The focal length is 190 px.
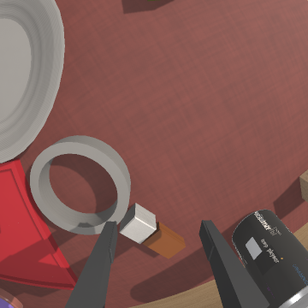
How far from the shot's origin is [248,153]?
0.181m

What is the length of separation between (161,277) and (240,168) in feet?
0.600

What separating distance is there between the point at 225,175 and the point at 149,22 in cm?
16.1

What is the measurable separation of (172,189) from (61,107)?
0.132m

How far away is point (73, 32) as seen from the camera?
13.6 centimetres

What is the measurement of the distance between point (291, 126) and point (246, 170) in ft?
0.241

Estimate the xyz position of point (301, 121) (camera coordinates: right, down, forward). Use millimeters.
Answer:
(169, -36, 174)

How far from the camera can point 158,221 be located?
7.86 inches

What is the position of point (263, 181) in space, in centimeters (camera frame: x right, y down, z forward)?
(12.5, 3.1, 19.3)

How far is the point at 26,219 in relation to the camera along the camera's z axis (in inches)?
7.48

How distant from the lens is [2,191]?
0.580 feet

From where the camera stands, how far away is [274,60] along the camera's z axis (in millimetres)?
152

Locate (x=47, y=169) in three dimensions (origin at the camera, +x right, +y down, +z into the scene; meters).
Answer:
(-0.104, 0.016, 0.169)

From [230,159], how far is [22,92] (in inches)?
8.34

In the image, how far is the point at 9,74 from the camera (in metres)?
0.138

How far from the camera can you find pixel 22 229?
19.5 centimetres

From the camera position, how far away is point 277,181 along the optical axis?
0.195 metres
